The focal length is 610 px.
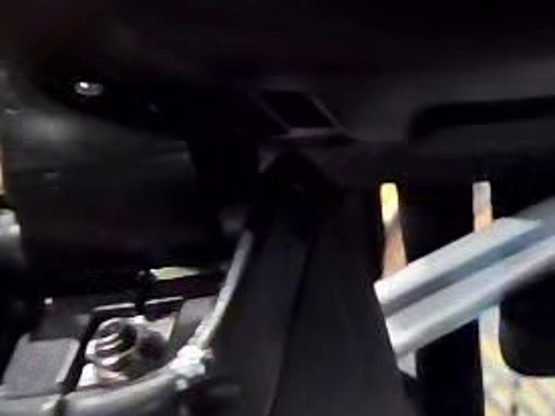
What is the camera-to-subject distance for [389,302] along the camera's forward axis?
102 mm

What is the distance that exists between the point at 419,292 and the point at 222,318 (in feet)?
0.185

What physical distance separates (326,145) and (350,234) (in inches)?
0.50

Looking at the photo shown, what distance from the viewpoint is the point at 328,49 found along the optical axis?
50mm

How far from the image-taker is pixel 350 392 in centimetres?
6.7

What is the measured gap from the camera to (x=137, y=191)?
61 millimetres

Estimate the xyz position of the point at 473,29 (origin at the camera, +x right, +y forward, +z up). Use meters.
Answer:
(0.016, 0.048, 0.014)

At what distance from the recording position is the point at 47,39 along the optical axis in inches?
2.21

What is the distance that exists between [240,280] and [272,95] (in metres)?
0.017

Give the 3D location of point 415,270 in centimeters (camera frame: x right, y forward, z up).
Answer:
(2.4, 10.3, -1.1)

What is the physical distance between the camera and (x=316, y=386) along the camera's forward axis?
6.1cm

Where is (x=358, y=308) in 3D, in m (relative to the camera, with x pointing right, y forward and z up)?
(0.010, 0.072, -0.012)

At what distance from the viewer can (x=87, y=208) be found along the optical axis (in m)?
0.063

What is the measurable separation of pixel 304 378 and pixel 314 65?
0.096 ft

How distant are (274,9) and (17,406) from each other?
3.7cm

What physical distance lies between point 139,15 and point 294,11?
0.46 inches

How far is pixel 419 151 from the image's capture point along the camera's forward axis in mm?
64

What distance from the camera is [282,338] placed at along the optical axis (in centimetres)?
5.7
